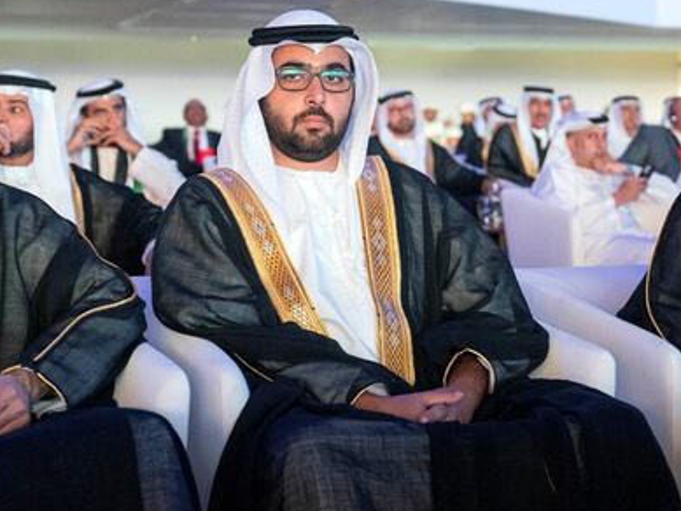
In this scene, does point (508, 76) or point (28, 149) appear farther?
point (508, 76)

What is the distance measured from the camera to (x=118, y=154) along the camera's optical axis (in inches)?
366

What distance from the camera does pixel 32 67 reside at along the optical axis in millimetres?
17675

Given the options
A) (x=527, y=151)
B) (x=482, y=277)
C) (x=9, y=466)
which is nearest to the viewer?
(x=9, y=466)

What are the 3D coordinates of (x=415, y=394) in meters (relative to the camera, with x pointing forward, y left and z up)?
(4.22, -0.16, -0.30)

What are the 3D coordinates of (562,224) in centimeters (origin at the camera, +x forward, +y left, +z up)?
(885, -99, 14)

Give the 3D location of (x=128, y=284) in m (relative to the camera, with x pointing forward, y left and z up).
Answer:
(4.40, 0.47, -0.06)

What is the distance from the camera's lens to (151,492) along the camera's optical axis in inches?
147

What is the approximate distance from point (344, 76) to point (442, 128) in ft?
48.9

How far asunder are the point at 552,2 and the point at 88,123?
25.4ft

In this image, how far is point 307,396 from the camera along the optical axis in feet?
13.8

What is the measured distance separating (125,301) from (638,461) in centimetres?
116

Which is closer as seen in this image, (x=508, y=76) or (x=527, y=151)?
(x=527, y=151)

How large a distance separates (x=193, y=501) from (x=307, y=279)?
95 cm

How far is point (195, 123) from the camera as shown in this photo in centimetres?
1670

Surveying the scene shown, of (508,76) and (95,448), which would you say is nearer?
(95,448)

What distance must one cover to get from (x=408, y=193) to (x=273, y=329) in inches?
24.1

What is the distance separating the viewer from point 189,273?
4.51m

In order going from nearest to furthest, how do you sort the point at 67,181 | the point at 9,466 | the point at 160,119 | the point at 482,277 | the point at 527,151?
the point at 9,466
the point at 482,277
the point at 67,181
the point at 527,151
the point at 160,119

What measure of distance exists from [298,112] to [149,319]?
0.61 m

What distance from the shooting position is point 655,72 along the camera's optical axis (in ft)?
68.3

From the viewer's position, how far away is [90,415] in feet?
12.5

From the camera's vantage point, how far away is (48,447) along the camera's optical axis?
12.2 feet
